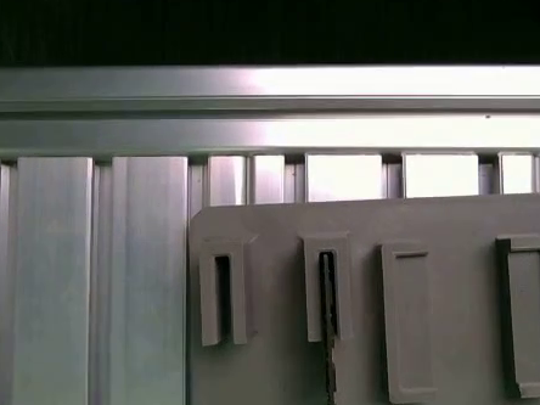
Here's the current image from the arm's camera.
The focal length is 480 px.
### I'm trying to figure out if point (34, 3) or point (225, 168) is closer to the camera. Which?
point (225, 168)

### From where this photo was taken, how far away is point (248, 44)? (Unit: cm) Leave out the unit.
102.2

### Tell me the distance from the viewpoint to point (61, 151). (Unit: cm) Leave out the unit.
20.1

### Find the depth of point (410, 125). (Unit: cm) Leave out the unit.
19.6

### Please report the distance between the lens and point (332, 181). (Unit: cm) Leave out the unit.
19.5

